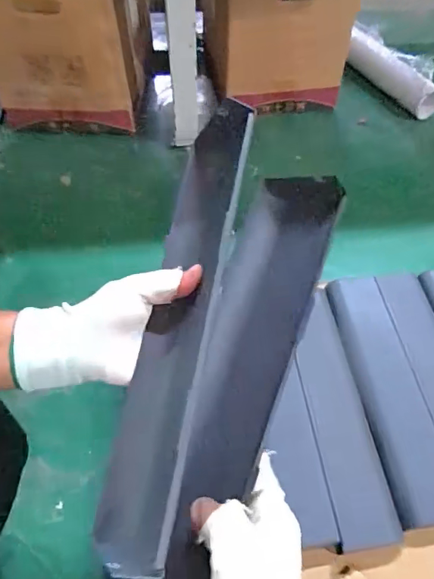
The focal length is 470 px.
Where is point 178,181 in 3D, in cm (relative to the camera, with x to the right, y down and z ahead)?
(-8.0, -24.6, 103.7)

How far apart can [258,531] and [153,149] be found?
0.93 m

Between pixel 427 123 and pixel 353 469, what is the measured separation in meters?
0.94

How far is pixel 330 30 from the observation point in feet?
3.31

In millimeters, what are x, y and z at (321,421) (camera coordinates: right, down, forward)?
(130, 155, 581)

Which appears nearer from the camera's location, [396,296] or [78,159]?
[396,296]

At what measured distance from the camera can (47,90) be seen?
1.05 metres

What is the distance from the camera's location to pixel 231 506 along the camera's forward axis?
301mm

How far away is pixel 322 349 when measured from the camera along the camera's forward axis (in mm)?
619

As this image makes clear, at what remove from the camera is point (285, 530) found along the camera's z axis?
1.016 feet

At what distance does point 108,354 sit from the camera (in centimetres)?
35.5

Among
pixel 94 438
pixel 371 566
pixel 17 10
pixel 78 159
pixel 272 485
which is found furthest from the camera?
pixel 78 159

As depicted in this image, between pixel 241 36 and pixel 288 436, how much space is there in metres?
0.88

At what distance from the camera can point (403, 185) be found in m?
1.05

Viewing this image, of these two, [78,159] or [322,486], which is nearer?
[322,486]

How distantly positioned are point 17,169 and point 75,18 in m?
0.34

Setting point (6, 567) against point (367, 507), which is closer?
point (367, 507)

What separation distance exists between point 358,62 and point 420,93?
201 millimetres

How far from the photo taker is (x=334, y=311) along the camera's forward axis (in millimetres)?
661

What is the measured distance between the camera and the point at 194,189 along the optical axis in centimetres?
102.5

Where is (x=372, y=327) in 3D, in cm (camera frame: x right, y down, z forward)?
(21.3, 4.7, 63.5)

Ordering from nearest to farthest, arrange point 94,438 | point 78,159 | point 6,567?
point 6,567
point 94,438
point 78,159

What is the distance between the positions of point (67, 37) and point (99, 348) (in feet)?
2.73
